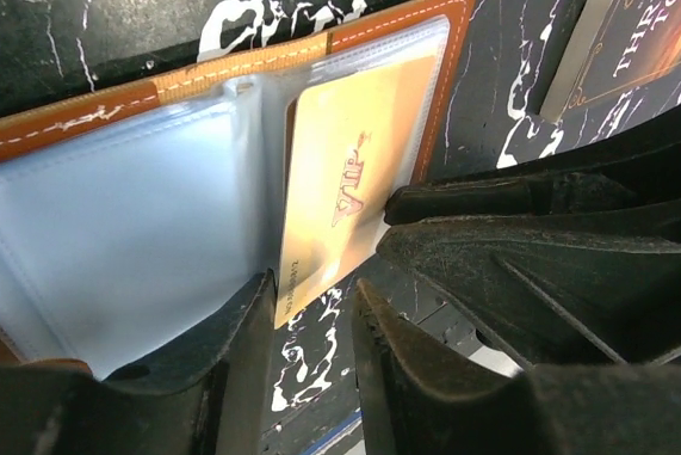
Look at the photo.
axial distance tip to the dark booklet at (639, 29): 14 centimetres
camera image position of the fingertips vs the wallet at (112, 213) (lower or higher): lower
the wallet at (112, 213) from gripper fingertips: 7 centimetres
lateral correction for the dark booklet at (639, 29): right
